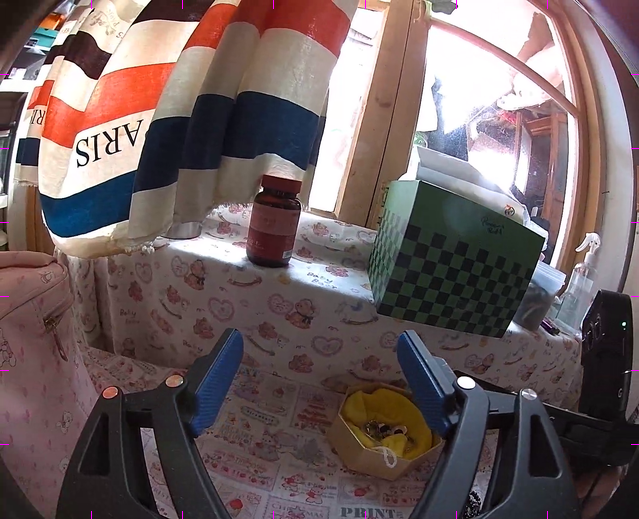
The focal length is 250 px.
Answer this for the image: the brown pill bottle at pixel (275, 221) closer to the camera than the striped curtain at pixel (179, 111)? No.
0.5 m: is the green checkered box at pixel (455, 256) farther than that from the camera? No.
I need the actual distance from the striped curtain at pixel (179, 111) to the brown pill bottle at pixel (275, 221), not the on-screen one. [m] 0.155
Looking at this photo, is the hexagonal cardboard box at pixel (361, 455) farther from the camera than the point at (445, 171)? No.
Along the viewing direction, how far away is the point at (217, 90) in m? 0.150
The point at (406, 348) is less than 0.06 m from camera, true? No.
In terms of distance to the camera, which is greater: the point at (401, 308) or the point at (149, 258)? point at (149, 258)
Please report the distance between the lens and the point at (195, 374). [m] 0.075
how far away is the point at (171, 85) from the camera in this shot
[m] 0.146
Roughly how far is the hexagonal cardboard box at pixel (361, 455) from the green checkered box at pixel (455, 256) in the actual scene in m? 0.206
